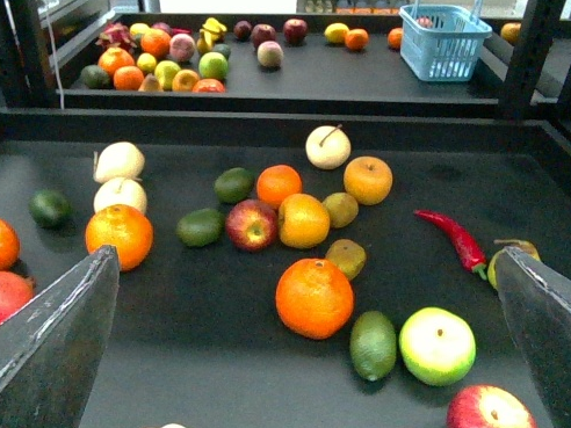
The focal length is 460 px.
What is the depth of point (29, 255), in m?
0.711
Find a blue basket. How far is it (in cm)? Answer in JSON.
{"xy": [442, 52], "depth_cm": 131.9}
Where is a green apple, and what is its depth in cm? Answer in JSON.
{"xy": [436, 340], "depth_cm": 53.2}
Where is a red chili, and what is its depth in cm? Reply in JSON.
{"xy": [472, 259], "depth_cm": 67.9}
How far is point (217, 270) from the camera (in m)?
0.689
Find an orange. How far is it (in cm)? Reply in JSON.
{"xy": [313, 290], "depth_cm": 56.6}
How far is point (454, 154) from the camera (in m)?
0.979
